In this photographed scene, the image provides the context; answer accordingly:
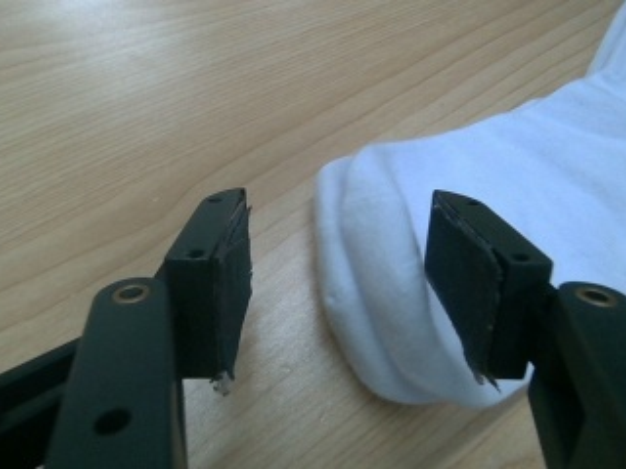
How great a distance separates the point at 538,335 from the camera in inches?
3.02

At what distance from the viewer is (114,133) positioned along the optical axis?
0.159m

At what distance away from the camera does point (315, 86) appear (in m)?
0.179

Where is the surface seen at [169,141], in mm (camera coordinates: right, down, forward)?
(-54, -35, 159)

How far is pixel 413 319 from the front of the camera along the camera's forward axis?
10.2cm

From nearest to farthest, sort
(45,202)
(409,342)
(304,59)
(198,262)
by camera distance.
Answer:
(198,262) < (409,342) < (45,202) < (304,59)

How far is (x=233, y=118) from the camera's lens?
0.167m

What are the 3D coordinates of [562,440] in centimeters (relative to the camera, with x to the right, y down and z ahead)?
(3.8, 3.2, 6.5)

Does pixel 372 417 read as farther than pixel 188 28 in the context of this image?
No

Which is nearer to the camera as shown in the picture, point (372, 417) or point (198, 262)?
point (198, 262)

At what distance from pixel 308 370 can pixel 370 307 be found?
0.028 meters

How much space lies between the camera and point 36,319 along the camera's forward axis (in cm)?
12.3

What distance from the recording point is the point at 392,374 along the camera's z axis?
0.383 ft

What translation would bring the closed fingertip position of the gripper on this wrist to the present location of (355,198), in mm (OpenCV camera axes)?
(8, -6, 13)

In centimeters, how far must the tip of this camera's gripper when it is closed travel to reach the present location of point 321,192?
3.9

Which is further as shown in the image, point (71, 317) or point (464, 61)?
point (464, 61)

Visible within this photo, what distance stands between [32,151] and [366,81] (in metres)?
0.134

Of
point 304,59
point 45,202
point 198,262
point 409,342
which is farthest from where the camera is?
point 304,59

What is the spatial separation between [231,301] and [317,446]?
0.053m

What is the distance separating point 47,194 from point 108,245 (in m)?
0.031

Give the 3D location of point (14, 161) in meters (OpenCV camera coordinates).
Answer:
(-0.106, -0.026, 0.149)

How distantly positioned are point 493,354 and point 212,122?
130 millimetres

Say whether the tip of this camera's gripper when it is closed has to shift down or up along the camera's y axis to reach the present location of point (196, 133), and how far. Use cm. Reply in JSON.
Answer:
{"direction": "up", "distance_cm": 3.4}

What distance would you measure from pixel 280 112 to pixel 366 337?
9.7 centimetres

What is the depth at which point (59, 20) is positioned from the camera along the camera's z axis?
0.620 ft

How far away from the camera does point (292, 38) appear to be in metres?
0.194

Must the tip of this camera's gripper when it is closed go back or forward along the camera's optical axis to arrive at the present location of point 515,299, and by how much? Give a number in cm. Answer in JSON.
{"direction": "back", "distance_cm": 3.1}
